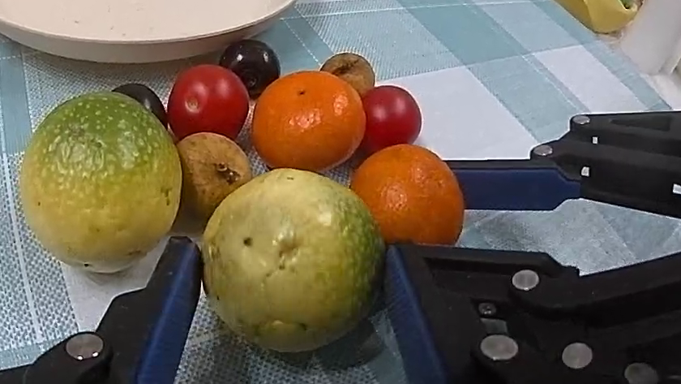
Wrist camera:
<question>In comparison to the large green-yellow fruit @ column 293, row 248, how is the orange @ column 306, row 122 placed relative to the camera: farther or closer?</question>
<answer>farther</answer>
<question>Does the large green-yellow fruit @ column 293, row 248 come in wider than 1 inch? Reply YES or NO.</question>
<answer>YES</answer>
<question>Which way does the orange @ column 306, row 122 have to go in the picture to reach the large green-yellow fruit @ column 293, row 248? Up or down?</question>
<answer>down</answer>
